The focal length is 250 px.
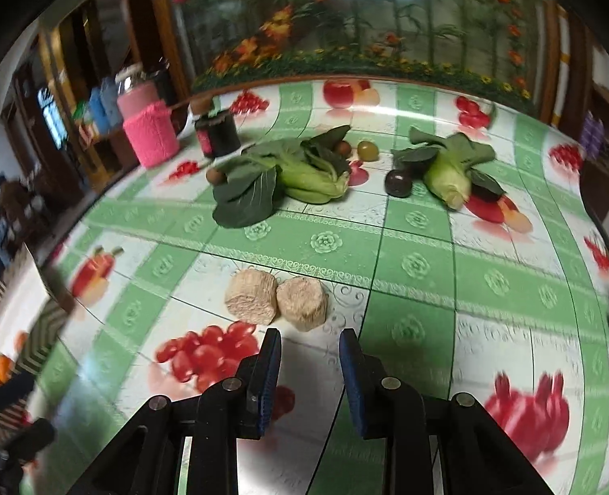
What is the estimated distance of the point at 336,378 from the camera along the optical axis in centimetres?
11.7

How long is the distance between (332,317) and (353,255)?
50 mm

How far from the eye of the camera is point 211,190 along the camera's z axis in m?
0.261

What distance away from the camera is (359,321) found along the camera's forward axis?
0.138m

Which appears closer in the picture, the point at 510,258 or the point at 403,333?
the point at 403,333

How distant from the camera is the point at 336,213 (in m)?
0.207

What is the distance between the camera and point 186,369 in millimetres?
126

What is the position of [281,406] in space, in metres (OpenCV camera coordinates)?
(-0.012, 0.081, 0.109)

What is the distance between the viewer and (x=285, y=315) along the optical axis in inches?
5.29

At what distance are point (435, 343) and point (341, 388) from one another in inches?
2.39

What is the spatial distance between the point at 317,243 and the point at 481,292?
126 mm

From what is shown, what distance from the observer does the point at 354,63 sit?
33.56 inches

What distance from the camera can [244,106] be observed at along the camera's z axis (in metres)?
0.407

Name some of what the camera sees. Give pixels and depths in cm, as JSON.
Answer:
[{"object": "brown fruit", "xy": [215, 176], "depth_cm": 25.2}, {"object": "dark plum", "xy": [399, 183], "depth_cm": 20.8}, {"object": "yellow-green fruit", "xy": [367, 150], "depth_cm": 25.7}]

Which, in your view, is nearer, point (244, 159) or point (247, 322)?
point (247, 322)

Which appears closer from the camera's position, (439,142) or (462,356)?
(462,356)

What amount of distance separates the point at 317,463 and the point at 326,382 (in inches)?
1.75

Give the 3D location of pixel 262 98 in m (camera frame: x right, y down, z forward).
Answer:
(-0.076, -0.271, 0.388)
